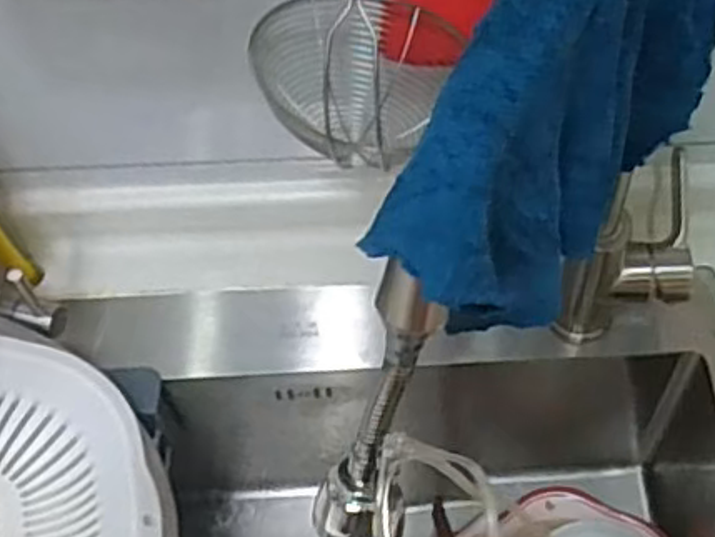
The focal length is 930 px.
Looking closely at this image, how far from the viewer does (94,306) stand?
2.384 ft

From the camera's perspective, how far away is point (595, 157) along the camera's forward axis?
398 mm

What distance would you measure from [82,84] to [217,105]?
0.103m

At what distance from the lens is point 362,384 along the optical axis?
0.805 meters

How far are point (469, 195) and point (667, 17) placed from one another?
15.4 centimetres

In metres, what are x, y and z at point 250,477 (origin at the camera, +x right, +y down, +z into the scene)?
(-0.088, 0.177, 0.797)

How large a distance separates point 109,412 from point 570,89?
409 mm

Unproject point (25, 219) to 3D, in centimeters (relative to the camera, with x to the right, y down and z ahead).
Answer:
(-24.2, -3.6, 71.6)

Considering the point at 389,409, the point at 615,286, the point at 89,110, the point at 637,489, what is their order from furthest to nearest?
the point at 637,489
the point at 89,110
the point at 615,286
the point at 389,409

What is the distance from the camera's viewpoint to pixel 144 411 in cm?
66.2

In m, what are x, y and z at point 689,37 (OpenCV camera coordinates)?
(0.154, -0.107, 0.421)

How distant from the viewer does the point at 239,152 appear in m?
0.770

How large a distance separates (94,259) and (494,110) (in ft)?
1.581

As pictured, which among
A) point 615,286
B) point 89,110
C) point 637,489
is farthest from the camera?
point 637,489

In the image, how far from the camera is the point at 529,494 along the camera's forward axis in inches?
29.97

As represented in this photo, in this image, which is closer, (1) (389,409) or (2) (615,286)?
(1) (389,409)

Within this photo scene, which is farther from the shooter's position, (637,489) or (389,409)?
(637,489)

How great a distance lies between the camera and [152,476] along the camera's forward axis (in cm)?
61.8

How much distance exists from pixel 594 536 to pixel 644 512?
0.252 ft

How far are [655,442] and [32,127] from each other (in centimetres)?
53.5

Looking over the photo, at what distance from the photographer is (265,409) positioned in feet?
2.622

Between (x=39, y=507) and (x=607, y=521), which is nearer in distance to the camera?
(x=39, y=507)

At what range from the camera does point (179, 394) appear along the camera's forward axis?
783 mm
